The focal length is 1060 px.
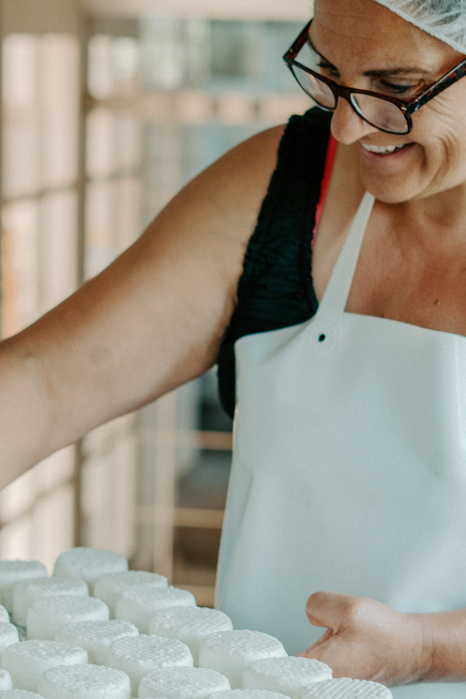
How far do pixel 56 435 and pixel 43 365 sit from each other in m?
0.09

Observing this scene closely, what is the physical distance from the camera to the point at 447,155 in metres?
1.16

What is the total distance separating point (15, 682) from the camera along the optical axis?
3.62 ft

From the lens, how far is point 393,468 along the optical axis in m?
1.23

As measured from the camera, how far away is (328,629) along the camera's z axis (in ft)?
3.58

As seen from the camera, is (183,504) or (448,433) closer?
(448,433)

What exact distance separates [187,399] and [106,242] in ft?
2.97

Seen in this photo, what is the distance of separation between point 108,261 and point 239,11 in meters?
1.30

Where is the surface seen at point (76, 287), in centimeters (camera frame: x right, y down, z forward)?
(-76, -30, 515)

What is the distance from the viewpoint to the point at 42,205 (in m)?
4.68

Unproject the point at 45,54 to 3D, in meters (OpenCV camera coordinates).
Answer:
(-0.81, -1.27, 4.63)

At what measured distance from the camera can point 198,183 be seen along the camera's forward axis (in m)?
1.35

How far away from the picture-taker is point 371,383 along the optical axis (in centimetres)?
125

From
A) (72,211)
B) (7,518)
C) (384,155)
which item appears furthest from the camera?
(72,211)

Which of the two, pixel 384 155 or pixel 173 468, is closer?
pixel 384 155

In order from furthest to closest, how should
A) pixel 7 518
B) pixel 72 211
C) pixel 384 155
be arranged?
pixel 72 211 > pixel 7 518 > pixel 384 155

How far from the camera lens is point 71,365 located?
130 cm

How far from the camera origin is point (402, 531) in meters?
1.23

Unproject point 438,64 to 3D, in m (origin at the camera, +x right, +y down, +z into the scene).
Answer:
(0.21, -0.30, 1.13)

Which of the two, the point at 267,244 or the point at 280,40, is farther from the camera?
the point at 280,40

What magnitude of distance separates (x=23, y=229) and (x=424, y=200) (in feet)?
11.0

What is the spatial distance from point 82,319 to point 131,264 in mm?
92

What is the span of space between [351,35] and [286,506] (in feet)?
1.77
